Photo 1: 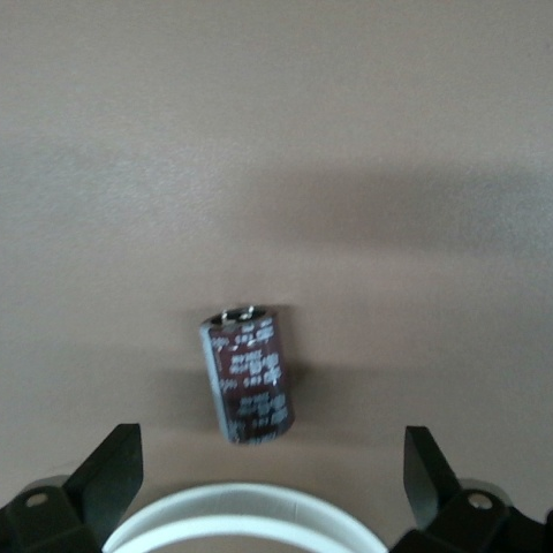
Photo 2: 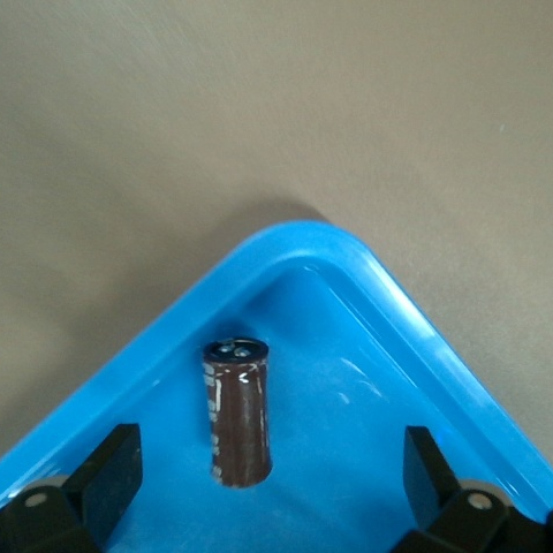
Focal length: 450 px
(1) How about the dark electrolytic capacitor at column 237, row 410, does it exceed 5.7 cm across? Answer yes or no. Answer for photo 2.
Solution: no
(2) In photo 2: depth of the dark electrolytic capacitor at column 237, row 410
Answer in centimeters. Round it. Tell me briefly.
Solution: About 18 cm.
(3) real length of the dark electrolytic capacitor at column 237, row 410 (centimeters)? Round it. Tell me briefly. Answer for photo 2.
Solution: About 6 cm.
